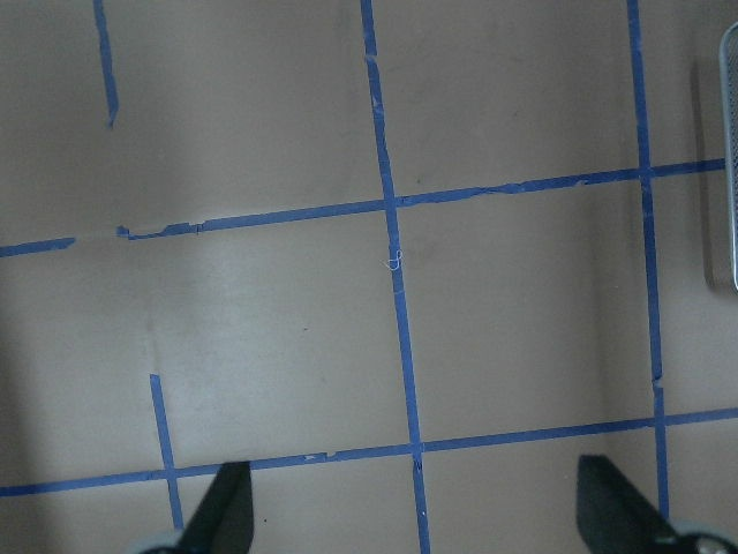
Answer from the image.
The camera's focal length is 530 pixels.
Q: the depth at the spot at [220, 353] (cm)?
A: From the lens, the spot at [220, 353] is about 51.3 centimetres away.
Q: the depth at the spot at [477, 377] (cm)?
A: From the lens, the spot at [477, 377] is about 51.3 centimetres away.
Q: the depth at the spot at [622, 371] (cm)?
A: From the lens, the spot at [622, 371] is about 51.0 centimetres away.
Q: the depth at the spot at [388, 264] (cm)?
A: From the lens, the spot at [388, 264] is about 50.2 centimetres away.
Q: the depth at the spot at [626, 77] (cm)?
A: From the lens, the spot at [626, 77] is about 48.1 centimetres away.
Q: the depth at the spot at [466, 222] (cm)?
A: From the lens, the spot at [466, 222] is about 49.7 centimetres away.
